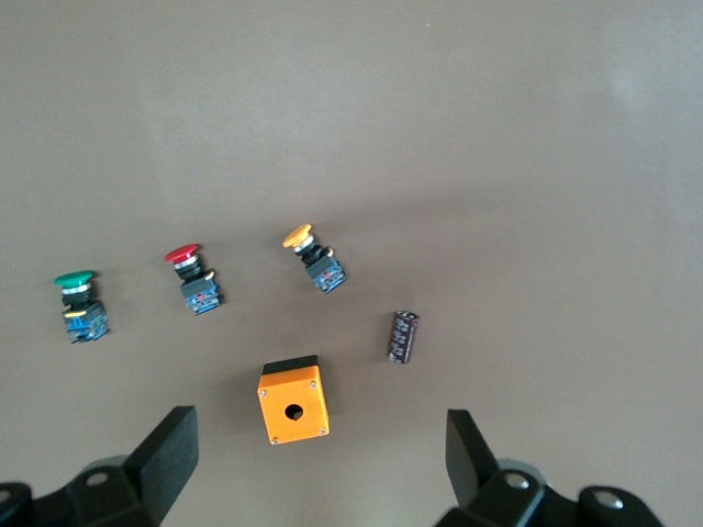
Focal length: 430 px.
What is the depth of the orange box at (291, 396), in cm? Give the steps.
Actual span ~ 10.0 cm
Edge pixels: (284, 360), (300, 441)
Span in pixels = sqrt((300 - 284)**2 + (441 - 360)**2) = 83 px
Depth = focal length * actual span / span in pixels = 430 * 10.0 / 83 = 51.8 cm
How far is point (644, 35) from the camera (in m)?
0.496
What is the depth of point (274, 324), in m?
0.540
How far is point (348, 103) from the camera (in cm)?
48.3
